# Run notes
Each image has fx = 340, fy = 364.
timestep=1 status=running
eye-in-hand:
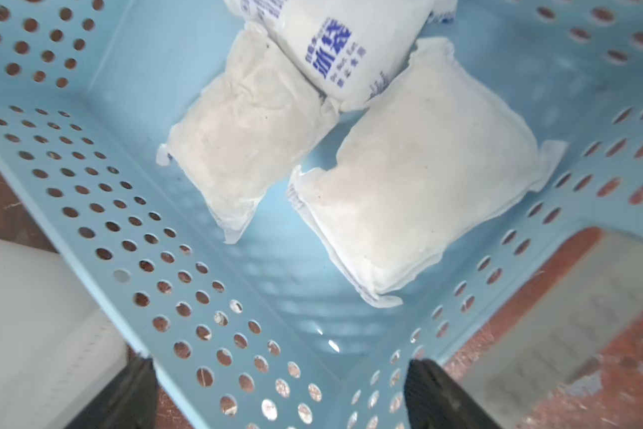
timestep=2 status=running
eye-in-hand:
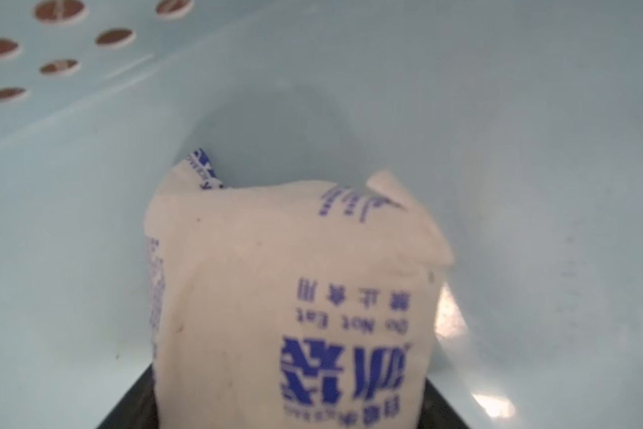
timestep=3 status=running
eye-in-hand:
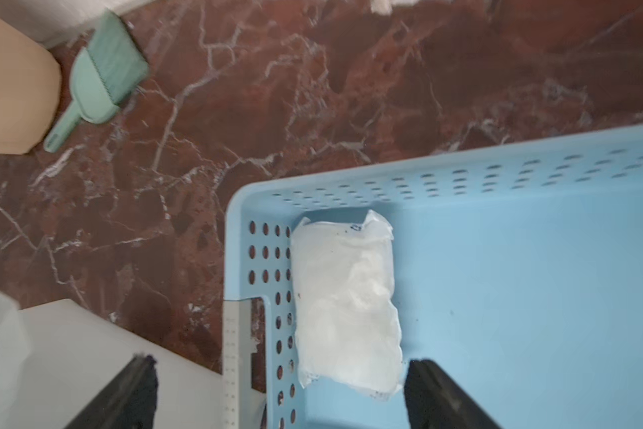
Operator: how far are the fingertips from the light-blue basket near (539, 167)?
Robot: 16.2 cm.
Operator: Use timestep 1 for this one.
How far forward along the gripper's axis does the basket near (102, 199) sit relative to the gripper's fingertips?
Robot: 11.1 cm.
